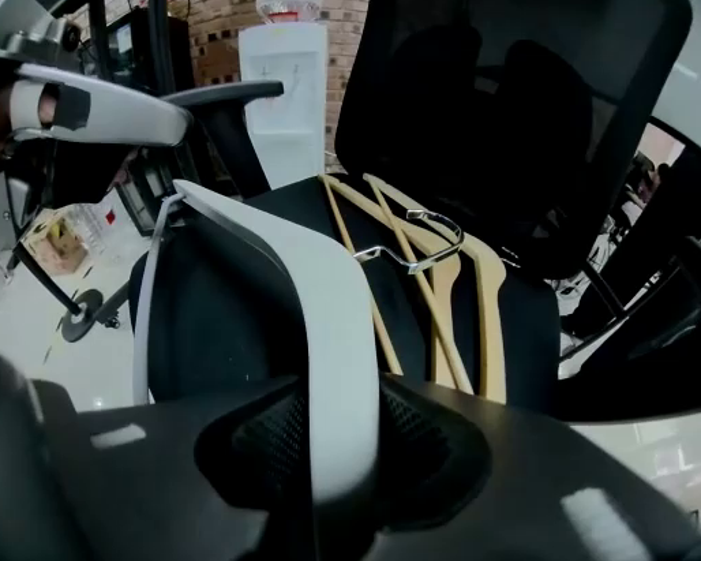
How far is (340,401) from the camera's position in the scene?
0.275ft

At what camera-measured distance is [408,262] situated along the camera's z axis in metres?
0.222

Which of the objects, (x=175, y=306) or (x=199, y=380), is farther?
(x=175, y=306)

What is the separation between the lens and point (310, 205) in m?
0.297

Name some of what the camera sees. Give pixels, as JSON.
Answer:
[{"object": "white clothes hanger", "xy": [312, 328]}]

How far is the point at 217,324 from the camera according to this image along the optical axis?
0.552ft

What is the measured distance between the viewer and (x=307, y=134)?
639 millimetres

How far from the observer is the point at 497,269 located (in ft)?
0.790

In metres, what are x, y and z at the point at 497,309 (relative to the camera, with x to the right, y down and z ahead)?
(0.160, 0.032, 0.196)

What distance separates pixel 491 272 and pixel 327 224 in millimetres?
228

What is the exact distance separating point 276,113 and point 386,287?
29.54 inches

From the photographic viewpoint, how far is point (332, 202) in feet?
0.952

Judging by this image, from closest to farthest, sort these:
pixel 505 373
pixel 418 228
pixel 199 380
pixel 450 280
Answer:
pixel 199 380 → pixel 505 373 → pixel 450 280 → pixel 418 228

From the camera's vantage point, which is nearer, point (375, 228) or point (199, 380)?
point (199, 380)

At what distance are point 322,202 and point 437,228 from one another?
0.586ft

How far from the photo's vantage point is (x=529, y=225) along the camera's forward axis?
23.3cm

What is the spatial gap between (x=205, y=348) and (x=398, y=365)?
0.166 meters

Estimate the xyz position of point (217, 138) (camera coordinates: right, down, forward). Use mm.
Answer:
(-186, -197, 221)
